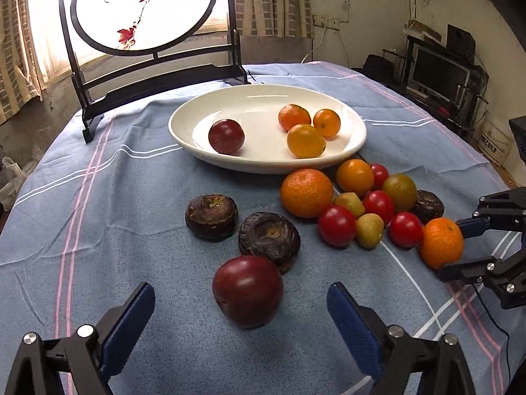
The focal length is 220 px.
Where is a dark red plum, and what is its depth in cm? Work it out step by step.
Position in the image: (226, 136)
Edges: (208, 133), (244, 140)
Apparent span = sqrt((244 - 208)**2 + (140 - 133)**2) = 37 px
Real span ~ 3.8 cm
Depth = focal length * real span / apparent span = 220 * 3.8 / 37 = 22.6 cm
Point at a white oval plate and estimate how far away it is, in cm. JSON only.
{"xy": [185, 130], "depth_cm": 27.0}
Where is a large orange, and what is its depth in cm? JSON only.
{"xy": [306, 192], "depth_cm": 16.2}
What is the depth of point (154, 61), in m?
0.341
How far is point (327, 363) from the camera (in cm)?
10.7
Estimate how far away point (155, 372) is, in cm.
10.6
